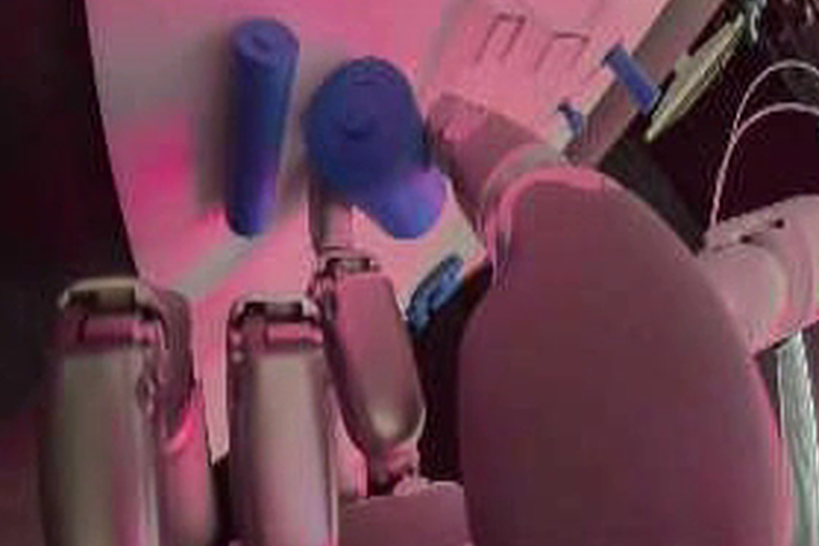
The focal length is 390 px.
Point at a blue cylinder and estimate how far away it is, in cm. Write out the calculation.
Position in the image: (259, 124)
Edge pixels: (256, 236), (264, 19)
Span in the image = sqrt((264 - 256)^2 + (236 - 19)^2) = 217 px
Actual span ≈ 4.9 cm
Depth = focal length * actual span / span in the image = 390 * 4.9 / 217 = 8.8 cm
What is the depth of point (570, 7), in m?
0.176
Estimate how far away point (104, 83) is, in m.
0.061
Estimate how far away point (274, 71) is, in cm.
7.4
